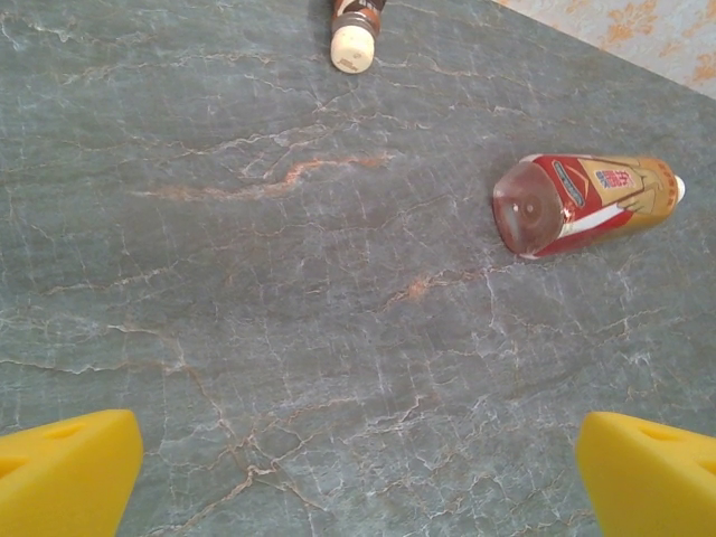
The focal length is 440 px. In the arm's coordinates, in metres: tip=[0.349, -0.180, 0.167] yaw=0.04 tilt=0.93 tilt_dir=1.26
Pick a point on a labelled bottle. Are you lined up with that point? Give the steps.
Labelled bottle: pixel (557, 204)
Spot straight below the gripper: (238, 446)
Offset right in the picture ~ 0.186 m
Offset up in the picture ~ 0.150 m
Picture right, in the arm's axes = (cos(yaw), sin(yaw)) = (cos(0.04), sin(0.04)) = (0.999, 0.040)
Picture up, in the arm's axes = (-sin(yaw), cos(yaw)) = (-0.040, 0.999)
Move = offset right * picture right + offset up * picture up = 0.186 * (0.999, 0.040) + 0.150 * (-0.040, 0.999) = (0.180, 0.157) m
New position = tip + move = (0.349, -0.180) + (0.180, 0.157) = (0.529, -0.023) m
Length of the move = sqrt(0.180**2 + 0.157**2) = 0.239 m
Lined up (within 0.02 m)? 0.239 >= 0.02, so no
